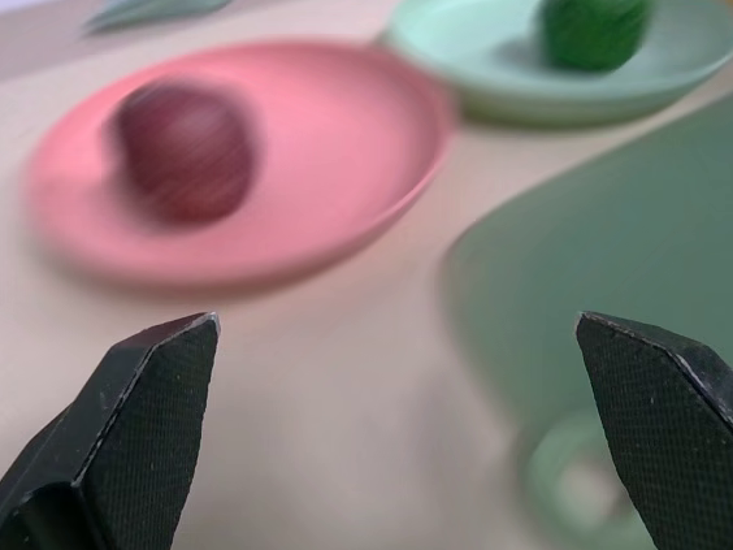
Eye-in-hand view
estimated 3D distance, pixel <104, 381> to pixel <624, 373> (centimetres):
8.0
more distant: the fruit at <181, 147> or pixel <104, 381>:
fruit at <181, 147>
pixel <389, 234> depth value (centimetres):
21.7
